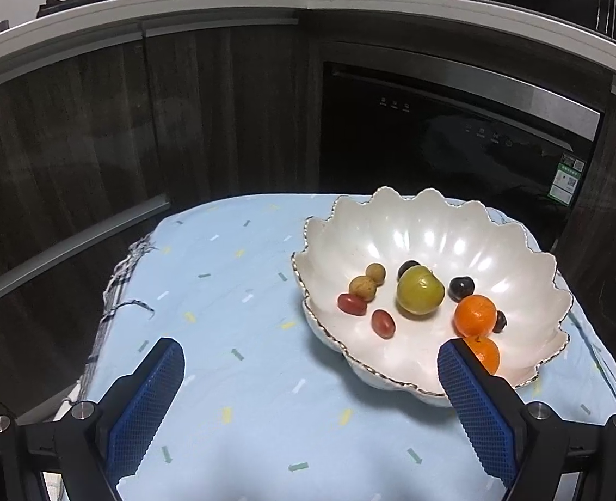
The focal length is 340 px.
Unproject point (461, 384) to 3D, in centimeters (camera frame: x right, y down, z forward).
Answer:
(4.7, 4.1, 8.9)

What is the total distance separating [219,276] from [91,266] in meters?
0.368

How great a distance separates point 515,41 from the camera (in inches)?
15.01

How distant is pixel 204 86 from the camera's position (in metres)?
0.561

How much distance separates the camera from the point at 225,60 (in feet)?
1.842

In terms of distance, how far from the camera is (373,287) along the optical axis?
332 millimetres

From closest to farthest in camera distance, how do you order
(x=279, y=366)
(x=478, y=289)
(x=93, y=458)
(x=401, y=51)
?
1. (x=93, y=458)
2. (x=279, y=366)
3. (x=478, y=289)
4. (x=401, y=51)

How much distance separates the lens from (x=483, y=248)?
14.50 inches

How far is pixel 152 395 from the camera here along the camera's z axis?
0.082m

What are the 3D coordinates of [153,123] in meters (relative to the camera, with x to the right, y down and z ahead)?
(-0.281, -0.229, 0.528)

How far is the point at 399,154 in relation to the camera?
2.181ft

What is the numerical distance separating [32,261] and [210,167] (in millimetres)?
414

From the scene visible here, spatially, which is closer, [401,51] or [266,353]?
[266,353]

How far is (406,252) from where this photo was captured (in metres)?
0.398

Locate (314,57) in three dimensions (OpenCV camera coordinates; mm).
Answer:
(15, -452, 690)

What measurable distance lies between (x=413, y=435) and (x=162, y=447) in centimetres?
20.1

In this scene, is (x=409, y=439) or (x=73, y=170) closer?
(x=409, y=439)

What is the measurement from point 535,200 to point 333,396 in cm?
48.9

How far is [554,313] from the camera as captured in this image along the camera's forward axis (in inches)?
10.17

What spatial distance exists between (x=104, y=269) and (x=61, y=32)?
450mm

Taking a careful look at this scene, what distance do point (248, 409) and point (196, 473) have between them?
0.233 feet

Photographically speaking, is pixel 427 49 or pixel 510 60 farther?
pixel 427 49

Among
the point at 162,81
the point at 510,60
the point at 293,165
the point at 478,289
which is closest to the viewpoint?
the point at 478,289
